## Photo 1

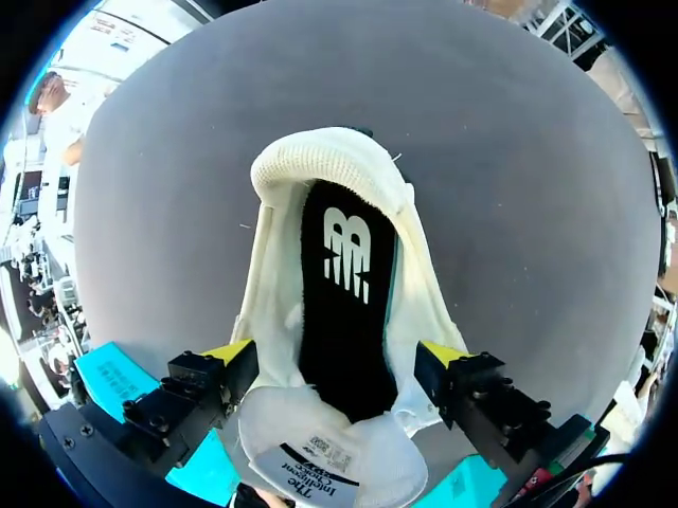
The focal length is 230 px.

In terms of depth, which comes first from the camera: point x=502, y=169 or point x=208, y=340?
Point x=502, y=169 is closer.
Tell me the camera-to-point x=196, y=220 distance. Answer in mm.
200 millimetres or so.
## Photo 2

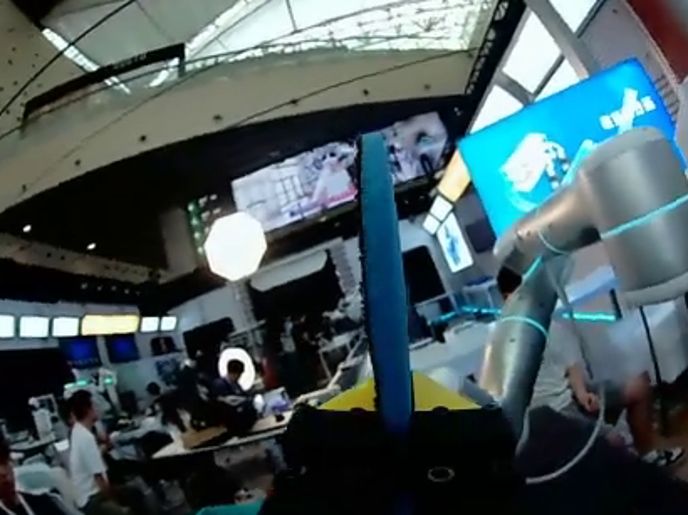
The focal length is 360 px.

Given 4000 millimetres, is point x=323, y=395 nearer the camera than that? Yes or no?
yes
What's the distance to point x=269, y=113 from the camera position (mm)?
It's about 5446 millimetres away.
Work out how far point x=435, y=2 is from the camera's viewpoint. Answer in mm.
Somewhere near 4105 millimetres.
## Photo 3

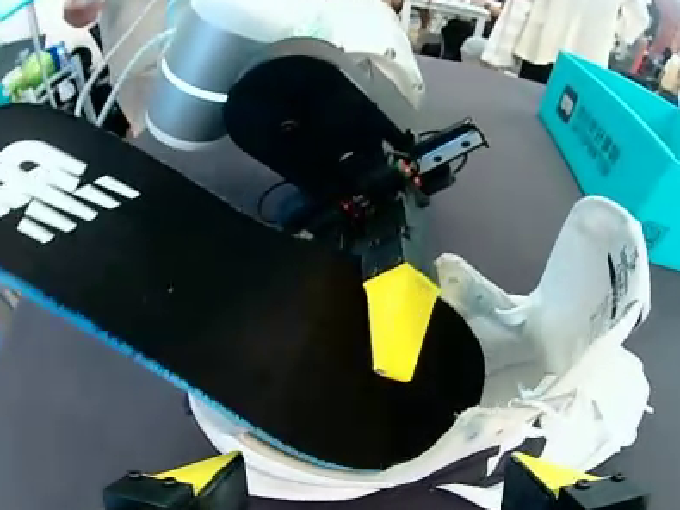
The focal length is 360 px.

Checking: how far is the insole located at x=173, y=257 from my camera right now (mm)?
It's 86 millimetres away.
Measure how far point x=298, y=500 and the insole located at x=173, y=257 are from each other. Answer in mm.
Somewhere around 172 millimetres.
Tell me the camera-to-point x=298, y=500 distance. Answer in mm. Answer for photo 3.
Point x=298, y=500 sits about 178 millimetres away.
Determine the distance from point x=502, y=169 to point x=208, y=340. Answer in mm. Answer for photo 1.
That's roughly 352 millimetres.
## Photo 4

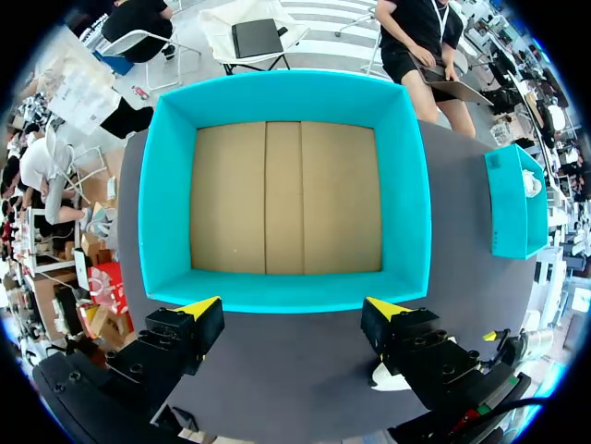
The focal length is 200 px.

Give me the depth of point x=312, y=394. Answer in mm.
Roughly 340 millimetres from the viewpoint.
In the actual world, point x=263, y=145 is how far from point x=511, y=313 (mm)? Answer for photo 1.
It comes to 279 millimetres.
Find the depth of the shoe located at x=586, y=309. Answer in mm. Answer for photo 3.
Looks like 129 millimetres.
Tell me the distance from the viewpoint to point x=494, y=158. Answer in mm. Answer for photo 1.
About 144 millimetres from the camera.
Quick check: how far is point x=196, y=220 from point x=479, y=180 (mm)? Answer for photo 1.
approx 271 millimetres
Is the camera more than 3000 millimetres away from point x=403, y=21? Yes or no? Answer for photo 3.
no
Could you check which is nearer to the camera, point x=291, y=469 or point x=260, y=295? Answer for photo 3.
Point x=260, y=295 is closer to the camera.
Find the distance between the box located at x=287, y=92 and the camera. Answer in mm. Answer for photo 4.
I'd say 244 millimetres.
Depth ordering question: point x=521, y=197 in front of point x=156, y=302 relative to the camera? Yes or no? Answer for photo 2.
yes
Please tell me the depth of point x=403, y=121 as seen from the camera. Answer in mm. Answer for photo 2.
Close to 6199 millimetres.
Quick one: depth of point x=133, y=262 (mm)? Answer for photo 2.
Maybe 6174 millimetres.
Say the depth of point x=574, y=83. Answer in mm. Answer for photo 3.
I'd say 427 millimetres.
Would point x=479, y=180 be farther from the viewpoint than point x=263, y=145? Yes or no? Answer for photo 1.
no
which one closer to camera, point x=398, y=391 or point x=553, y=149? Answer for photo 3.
point x=398, y=391
